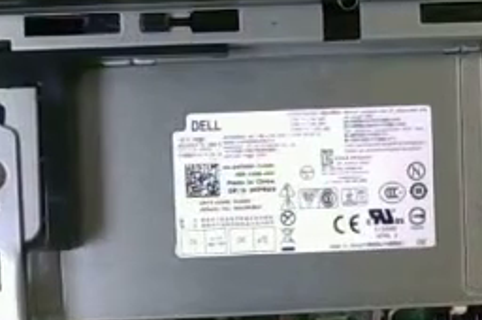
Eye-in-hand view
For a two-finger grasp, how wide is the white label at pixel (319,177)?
Looks like 4.2 centimetres.
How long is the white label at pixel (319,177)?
My estimate is 7.7 centimetres.
